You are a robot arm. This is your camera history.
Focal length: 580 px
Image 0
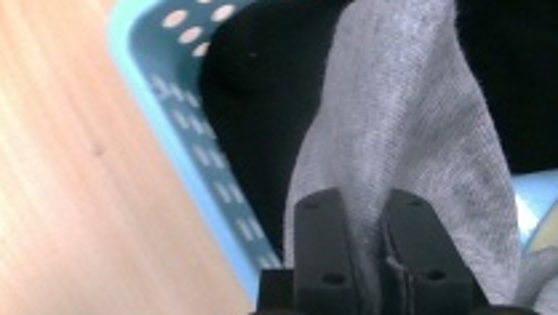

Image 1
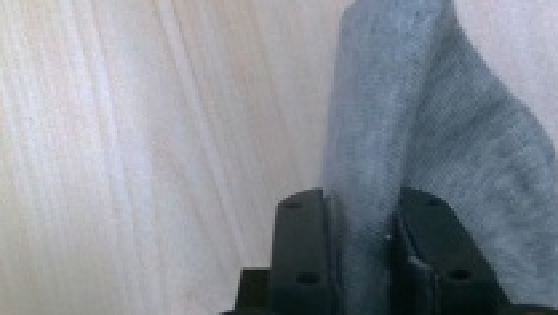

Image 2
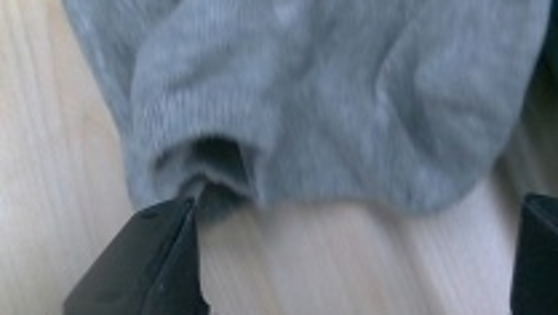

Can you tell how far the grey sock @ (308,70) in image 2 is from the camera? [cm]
16.8 cm

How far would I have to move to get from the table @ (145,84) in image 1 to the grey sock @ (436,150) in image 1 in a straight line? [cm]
8.5 cm

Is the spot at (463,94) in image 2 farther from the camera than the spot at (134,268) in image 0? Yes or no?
no

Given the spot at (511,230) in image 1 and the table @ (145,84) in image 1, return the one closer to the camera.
the spot at (511,230) in image 1

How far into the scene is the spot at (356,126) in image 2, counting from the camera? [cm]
16.6 cm

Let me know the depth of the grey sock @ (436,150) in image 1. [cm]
12.1 cm

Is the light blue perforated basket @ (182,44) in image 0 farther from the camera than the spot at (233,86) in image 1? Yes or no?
yes

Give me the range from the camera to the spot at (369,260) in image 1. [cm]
9.6 cm

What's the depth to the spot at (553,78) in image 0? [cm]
23.2 cm

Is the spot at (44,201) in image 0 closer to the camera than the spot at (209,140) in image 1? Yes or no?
no

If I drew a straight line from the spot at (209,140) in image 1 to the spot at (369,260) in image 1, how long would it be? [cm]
7.4 cm

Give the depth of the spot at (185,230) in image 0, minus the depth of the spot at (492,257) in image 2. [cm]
10.7 cm

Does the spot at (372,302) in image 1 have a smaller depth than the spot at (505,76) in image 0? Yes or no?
yes

